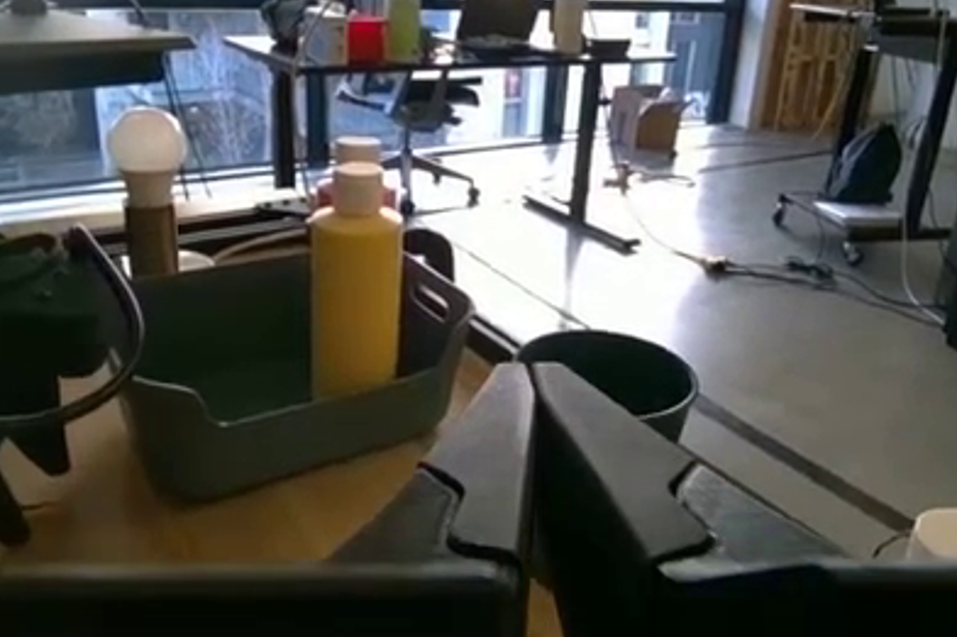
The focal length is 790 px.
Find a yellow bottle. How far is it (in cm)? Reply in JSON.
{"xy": [357, 230], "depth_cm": 41.9}
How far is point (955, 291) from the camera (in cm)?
260.6
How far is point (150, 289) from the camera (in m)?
0.482
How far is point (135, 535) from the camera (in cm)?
39.1
